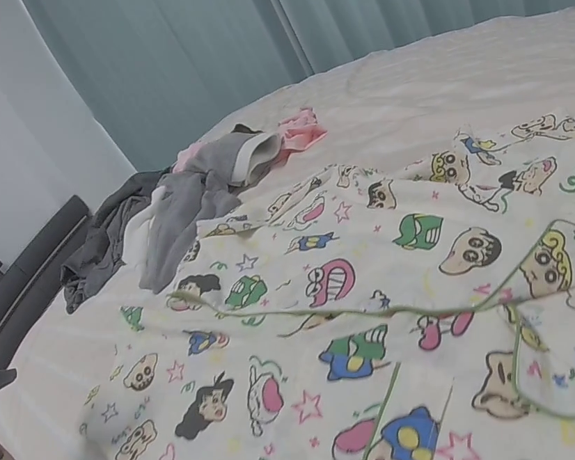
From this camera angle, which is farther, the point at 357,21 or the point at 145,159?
the point at 145,159

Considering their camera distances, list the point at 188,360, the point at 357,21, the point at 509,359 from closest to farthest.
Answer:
the point at 509,359
the point at 188,360
the point at 357,21

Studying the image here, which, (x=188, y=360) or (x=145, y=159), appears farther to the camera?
(x=145, y=159)

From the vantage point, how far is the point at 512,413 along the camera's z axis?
0.136 metres

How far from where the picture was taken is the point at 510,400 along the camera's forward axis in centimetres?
14.1

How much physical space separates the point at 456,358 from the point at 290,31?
178.1 centimetres

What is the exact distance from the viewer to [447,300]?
0.220 metres

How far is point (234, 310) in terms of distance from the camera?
366mm

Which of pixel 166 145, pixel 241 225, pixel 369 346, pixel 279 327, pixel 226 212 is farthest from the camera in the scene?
pixel 166 145

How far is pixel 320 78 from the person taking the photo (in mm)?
1309

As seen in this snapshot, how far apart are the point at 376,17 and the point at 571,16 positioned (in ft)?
2.793

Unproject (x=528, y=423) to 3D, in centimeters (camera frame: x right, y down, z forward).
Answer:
(10.9, 9.0, 12.6)

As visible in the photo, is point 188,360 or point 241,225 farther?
point 241,225

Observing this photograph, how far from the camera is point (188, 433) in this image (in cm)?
27.6

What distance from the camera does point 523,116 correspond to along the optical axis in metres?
0.370

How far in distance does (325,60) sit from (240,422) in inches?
66.93

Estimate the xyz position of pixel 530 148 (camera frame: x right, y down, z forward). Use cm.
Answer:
(21.1, -8.6, 28.0)

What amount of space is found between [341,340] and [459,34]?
110.9 centimetres

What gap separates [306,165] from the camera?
0.597 meters

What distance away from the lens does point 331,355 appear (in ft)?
0.803

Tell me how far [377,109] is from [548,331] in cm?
52.9

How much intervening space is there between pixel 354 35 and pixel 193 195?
126.6 cm

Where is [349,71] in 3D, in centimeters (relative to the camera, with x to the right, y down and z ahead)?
(17.0, -51.5, 116.1)
